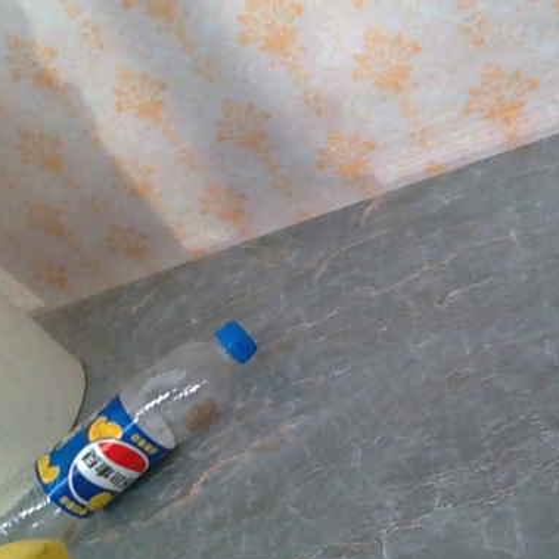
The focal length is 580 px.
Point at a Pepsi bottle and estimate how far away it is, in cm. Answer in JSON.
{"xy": [176, 397], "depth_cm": 40.6}
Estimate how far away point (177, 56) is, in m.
0.473
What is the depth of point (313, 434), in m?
0.376
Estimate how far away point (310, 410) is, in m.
0.390
